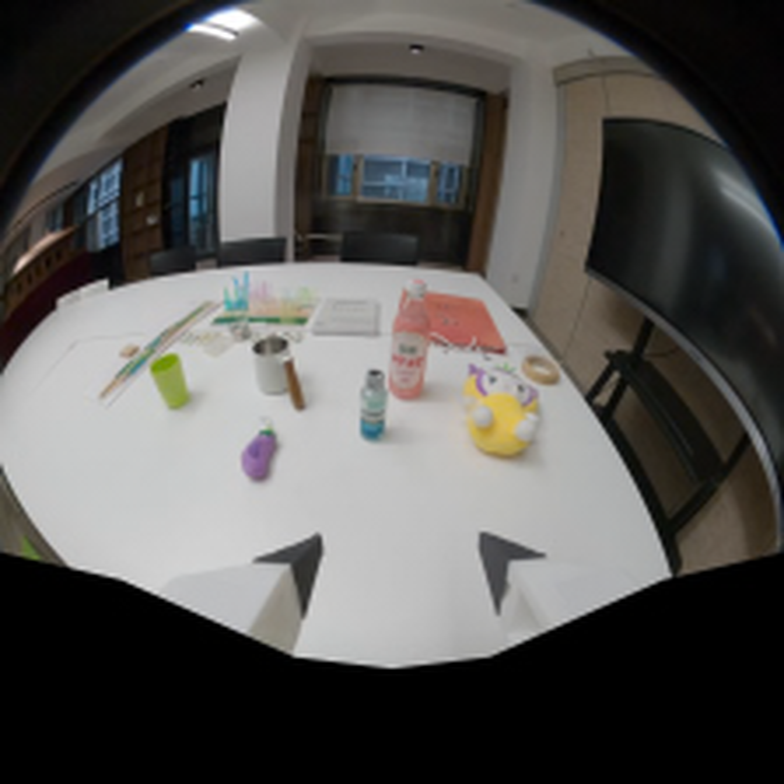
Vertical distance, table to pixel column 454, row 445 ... 0.0 centimetres.
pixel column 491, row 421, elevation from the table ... 6.1 centimetres.
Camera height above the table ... 36.0 centimetres.
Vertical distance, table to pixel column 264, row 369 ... 5.7 centimetres.
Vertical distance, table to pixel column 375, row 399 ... 8.2 centimetres.
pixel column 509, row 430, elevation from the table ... 6.0 centimetres.
